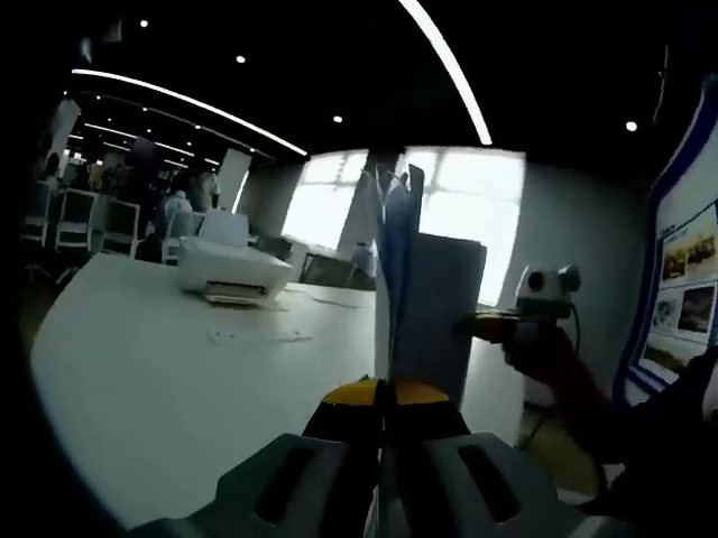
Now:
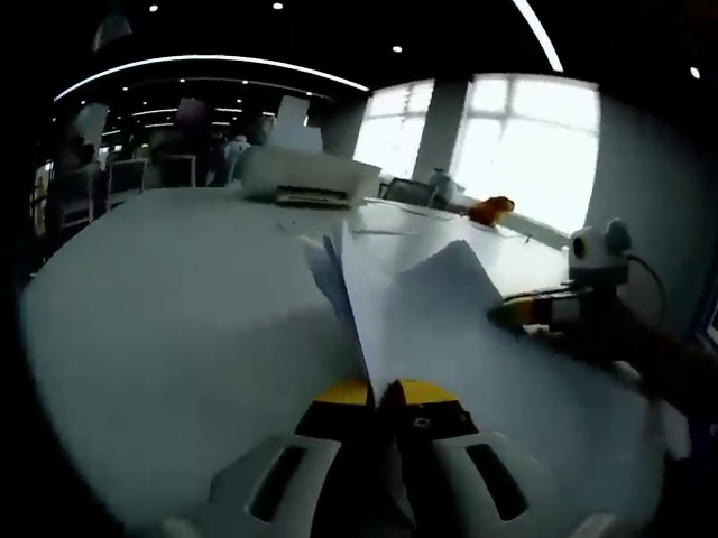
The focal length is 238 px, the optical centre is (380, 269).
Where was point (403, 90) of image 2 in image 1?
[338, 158]
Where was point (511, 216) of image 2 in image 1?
hidden
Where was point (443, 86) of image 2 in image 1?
[375, 158]
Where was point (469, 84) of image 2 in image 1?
[400, 156]
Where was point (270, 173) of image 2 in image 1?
[202, 271]
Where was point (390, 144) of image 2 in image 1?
[320, 211]
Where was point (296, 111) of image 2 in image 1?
[238, 165]
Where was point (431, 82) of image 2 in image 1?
[365, 152]
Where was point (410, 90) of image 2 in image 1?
[344, 158]
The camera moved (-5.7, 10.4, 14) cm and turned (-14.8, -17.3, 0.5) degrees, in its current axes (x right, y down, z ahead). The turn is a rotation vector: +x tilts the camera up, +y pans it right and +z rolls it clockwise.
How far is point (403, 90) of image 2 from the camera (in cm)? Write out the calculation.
Match in image 1: (338, 158)
Lens distortion: too large to triangulate
Depth by eye: about 318.2 cm
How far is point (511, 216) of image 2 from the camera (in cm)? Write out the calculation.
Match in image 1: hidden, so can't triangulate
Depth by eye: about 216.2 cm
